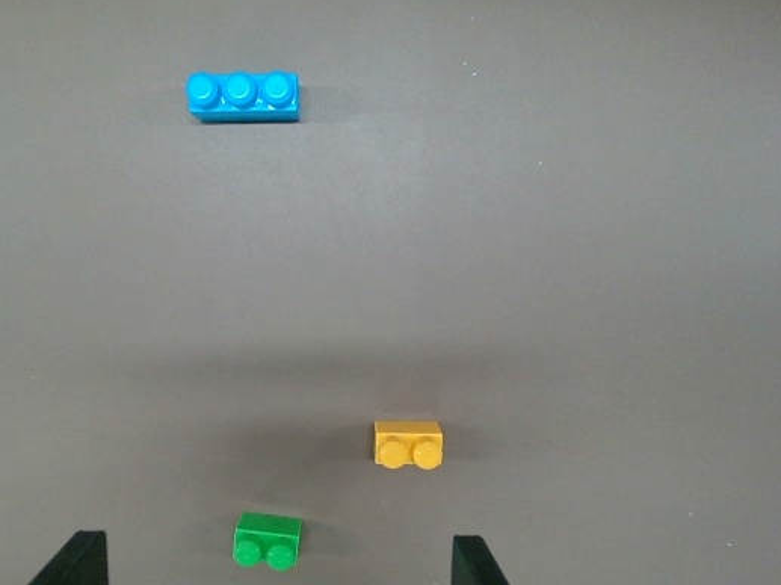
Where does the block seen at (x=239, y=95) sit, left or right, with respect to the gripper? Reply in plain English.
Compared with the jaws, the block seen at (x=239, y=95) is off to the left.

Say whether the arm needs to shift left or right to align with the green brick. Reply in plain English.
For alignment with the green brick, the direction of travel is left.

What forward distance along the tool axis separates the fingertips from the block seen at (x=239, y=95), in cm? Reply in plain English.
In the gripper's forward direction, the gap from the tips to the block seen at (x=239, y=95) measures 34.9 centimetres.

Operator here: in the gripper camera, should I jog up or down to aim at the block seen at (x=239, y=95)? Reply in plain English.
In my own camera frame, to point at the block seen at (x=239, y=95) I have to go up.

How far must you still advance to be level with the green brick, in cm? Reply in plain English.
Ignoring sideways offset, the green brick is ahead of the fingertips along the tool axis by 38.5 centimetres.

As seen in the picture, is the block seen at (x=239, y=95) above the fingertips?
Yes.

